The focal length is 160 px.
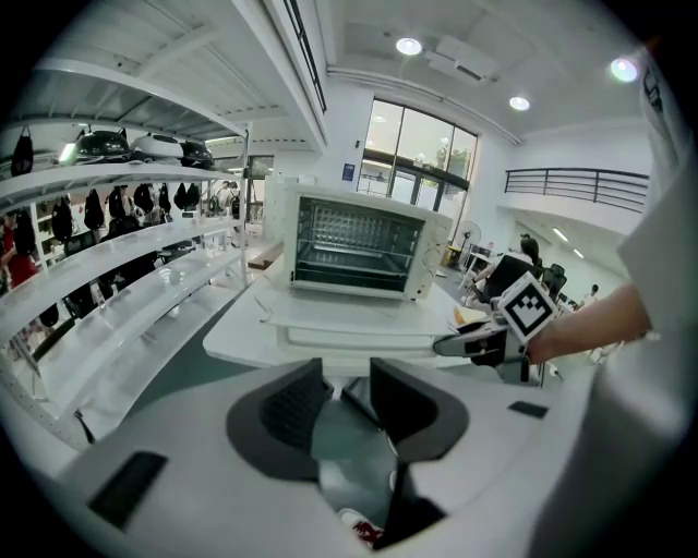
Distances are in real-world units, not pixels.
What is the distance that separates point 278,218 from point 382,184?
2.958 metres

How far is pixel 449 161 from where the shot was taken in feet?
12.608

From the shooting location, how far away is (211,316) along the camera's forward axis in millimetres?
1296

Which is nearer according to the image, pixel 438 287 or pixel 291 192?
pixel 291 192

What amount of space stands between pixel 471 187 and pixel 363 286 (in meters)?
5.844

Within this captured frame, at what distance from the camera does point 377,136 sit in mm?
3614

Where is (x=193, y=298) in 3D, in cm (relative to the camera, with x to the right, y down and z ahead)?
(-175.0, 21.6, 147.7)

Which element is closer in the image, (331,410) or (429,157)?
(331,410)

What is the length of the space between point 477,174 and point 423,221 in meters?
5.851

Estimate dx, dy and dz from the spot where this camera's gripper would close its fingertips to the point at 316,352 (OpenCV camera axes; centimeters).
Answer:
(-5.6, 6.5, 14.0)

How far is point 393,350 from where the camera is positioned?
266 mm

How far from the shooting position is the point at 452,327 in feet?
1.260

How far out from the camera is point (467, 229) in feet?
13.171

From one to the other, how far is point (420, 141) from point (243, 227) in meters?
5.121

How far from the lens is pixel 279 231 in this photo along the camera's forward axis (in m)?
4.088

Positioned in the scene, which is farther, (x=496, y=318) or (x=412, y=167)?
(x=412, y=167)

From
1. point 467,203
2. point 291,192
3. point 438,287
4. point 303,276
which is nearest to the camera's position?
point 291,192

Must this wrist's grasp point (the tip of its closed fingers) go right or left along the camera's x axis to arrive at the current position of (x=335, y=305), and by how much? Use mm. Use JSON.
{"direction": "left", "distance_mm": 36}

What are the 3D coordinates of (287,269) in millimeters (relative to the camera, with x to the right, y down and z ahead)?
(-152, -25, 409)

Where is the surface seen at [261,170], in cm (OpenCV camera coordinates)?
(-245.1, -313.3, 391.5)

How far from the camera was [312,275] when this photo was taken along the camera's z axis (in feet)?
1.553

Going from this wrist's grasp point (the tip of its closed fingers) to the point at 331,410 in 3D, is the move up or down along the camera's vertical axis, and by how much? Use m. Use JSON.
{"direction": "down", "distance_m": 0.677}

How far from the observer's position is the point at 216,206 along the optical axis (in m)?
2.911

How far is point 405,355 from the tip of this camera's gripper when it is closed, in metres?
0.197

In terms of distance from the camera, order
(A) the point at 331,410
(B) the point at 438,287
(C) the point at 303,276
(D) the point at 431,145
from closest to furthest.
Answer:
(C) the point at 303,276 → (B) the point at 438,287 → (A) the point at 331,410 → (D) the point at 431,145

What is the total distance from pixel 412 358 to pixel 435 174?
18.132ft

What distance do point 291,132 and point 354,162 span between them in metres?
1.732
